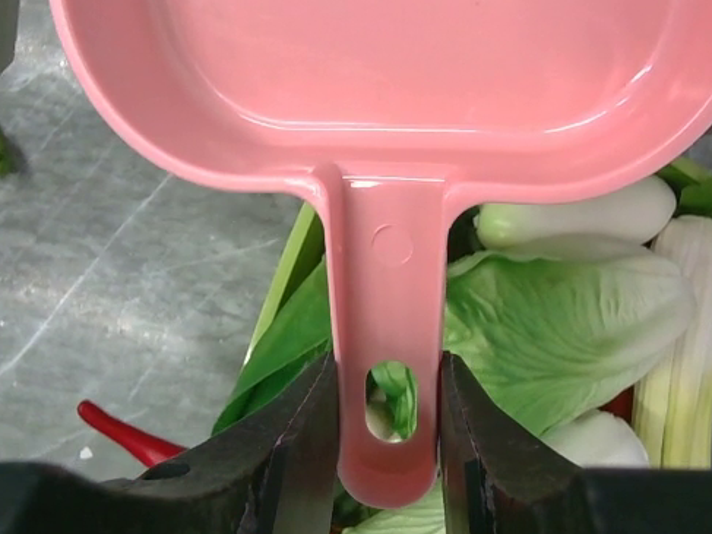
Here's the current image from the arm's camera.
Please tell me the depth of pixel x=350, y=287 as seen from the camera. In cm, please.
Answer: It's about 13.0 cm away.
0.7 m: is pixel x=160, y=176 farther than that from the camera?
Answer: nope
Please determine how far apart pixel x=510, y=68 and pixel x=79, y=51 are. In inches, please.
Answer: Approximately 3.5 in.
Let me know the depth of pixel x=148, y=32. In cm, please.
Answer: I'd say 13.7 cm.
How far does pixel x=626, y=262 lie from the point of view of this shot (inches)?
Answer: Approximately 11.0 in.
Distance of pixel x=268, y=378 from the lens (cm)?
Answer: The depth is 31.0 cm.
